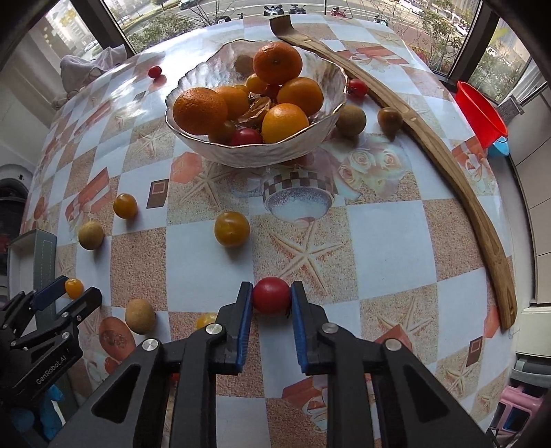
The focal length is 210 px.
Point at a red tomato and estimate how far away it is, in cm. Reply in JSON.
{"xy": [271, 295], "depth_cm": 11.0}
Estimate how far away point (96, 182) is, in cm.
17.2
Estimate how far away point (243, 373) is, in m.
0.119
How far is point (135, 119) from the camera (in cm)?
18.6
